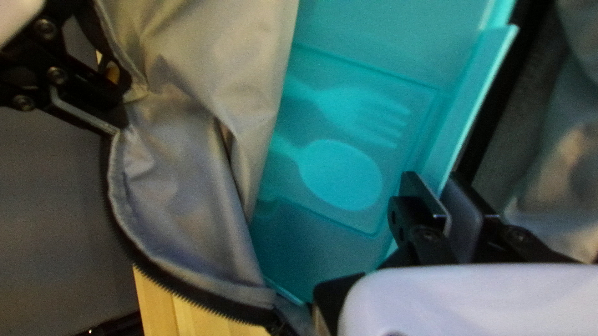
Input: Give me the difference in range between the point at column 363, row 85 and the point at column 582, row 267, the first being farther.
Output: approximately 9.7 centimeters
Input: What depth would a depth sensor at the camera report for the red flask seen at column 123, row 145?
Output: I can't find the red flask in this picture.
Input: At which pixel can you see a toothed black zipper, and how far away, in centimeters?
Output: column 184, row 291, 16.4 centimeters
